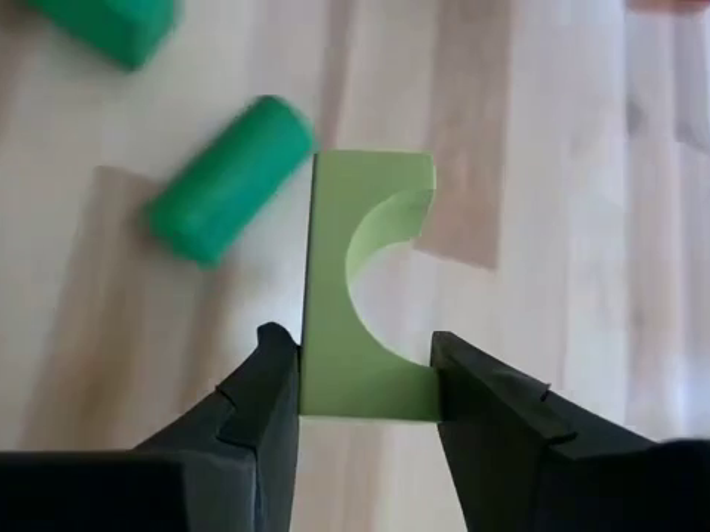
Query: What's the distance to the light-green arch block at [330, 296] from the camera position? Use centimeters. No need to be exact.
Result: 10
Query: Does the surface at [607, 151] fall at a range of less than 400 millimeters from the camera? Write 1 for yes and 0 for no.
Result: 1
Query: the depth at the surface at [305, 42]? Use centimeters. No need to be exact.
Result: 21
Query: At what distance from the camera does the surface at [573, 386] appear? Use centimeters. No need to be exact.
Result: 24
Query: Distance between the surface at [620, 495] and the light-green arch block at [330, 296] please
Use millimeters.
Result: 63
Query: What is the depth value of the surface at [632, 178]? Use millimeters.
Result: 289
